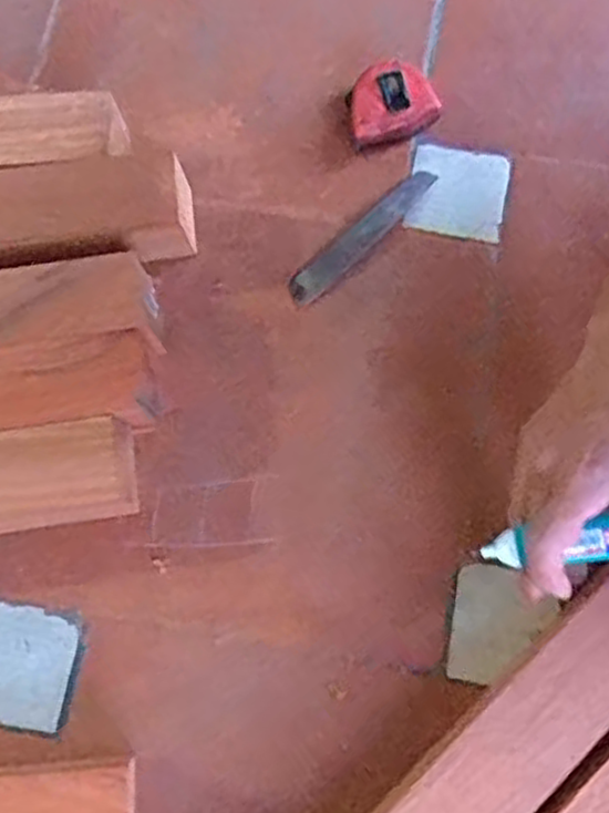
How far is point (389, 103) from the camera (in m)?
0.596
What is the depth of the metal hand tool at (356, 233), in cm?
59.9
